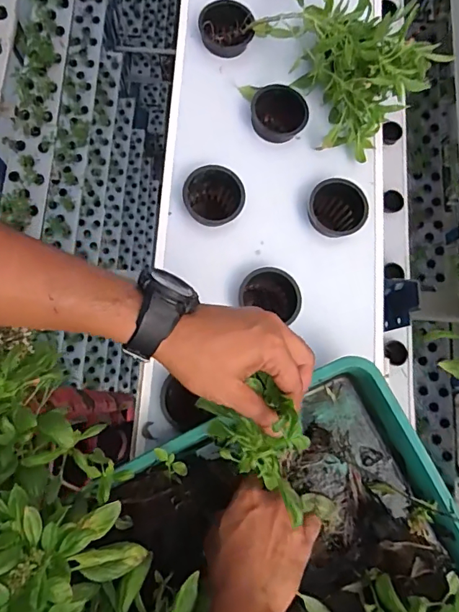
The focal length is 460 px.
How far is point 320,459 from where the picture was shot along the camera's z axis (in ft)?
1.75

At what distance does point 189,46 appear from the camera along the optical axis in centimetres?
61.7

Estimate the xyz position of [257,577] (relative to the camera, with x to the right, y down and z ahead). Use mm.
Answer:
(22, 218, 380)

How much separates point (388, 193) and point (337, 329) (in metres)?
1.05

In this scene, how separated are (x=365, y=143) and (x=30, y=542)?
1.892ft

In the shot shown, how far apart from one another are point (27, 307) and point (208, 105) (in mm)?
418

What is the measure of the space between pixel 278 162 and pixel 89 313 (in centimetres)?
38.7

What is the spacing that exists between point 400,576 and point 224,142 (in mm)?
539

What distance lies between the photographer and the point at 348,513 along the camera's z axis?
1.716 ft

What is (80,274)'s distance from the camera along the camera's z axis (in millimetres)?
317

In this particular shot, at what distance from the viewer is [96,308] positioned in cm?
31.7

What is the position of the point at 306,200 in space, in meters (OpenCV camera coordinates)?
(0.101, -0.142, 0.601)

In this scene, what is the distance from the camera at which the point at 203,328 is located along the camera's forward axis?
33.6 cm

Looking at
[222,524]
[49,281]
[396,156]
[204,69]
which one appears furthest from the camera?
[396,156]

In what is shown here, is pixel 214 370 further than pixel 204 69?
No

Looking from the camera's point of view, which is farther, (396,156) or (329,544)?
(396,156)

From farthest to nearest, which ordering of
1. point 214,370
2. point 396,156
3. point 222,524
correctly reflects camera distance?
point 396,156, point 222,524, point 214,370

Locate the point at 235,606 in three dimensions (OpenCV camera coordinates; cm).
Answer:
(0.4, 22.9, 36.1)

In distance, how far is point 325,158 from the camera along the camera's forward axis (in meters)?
0.61

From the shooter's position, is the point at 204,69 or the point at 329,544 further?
the point at 204,69

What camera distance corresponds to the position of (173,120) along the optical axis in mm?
591

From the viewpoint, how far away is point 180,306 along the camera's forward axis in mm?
328

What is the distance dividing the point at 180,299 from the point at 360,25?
0.47 meters
